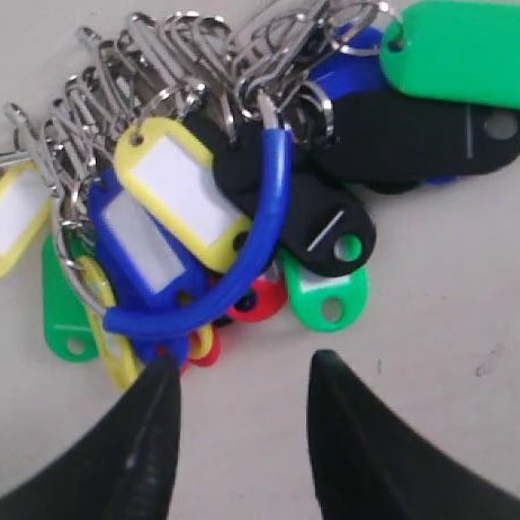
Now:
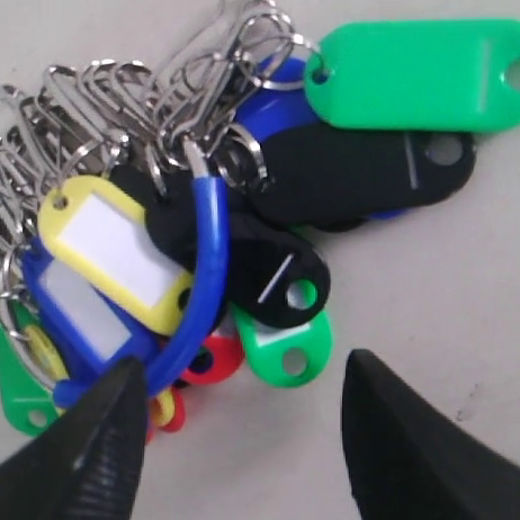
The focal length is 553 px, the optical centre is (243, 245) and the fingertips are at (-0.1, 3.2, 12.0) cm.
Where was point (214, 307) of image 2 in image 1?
[267, 252]
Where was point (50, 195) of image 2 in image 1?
[127, 131]
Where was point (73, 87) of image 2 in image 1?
[154, 34]
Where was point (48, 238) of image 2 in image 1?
[122, 170]
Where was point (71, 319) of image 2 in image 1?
[128, 251]
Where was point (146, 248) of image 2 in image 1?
[209, 191]
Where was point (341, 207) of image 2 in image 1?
[398, 170]
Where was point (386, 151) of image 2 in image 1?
[447, 121]
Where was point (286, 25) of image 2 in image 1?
out of view
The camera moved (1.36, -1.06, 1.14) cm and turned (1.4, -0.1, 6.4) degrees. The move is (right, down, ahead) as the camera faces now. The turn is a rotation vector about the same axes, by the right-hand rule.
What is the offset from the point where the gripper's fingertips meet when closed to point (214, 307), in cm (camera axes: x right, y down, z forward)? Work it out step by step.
Match in image 1: (267, 252)
Lens distortion: small
Without the rotation = (267, 252) rotated by (-1.4, 0.1, -6.4) degrees = (269, 263)
Parallax in x = 269 - 214 = 55 px
Pixels from centre = 269 - 243 = 26 px
Depth = (focal length · move right - pixels from centre · move ahead) / parallax = (553 · 1.36 - 26 · 1.14) / 55 = (752.08 - 29.64) / 55 = 722.44 / 55 = 13.1 cm
Right of the camera = (x - centre x) · depth / focal length = (214 - 243) · 13.1 / 553 = -0.7 cm
Down from the camera = (y - centre y) · depth / focal length = (307 - 245) · 13.1 / 553 = 1.5 cm
From the fingertips = (right, down, depth) - fingertips = (-0.7, 1.5, 13.1) - (-0.1, 3.2, 12.0) = (-0.6, -1.7, 1.1) cm
Between the fingers? no
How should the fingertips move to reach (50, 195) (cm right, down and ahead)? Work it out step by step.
Match in image 1: (127, 131)
Lens distortion: small
Without the rotation = (127, 131) rotated by (-1.4, 0.1, -6.4) degrees = (117, 159)
Parallax in x = 117 - 50 = 67 px
Pixels from centre = 117 - 243 = -126 px
Depth = (focal length · move right - pixels from centre · move ahead) / parallax = (553 · 1.36 - (-126) · 1.14) / 67 = (752.08 - (-143.64)) / 67 = 895.72 / 67 = 13.4 cm
Right of the camera = (x - centre x) · depth / focal length = (50 - 243) · 13.4 / 553 = -4.7 cm
Down from the camera = (y - centre y) · depth / focal length = (195 - 245) · 13.4 / 553 = -1.2 cm
From the fingertips = (right, down, depth) - fingertips = (-4.7, -1.2, 13.4) - (-0.1, 3.2, 12.0) = (-4.6, -4.4, 1.4) cm
Between the fingers? no
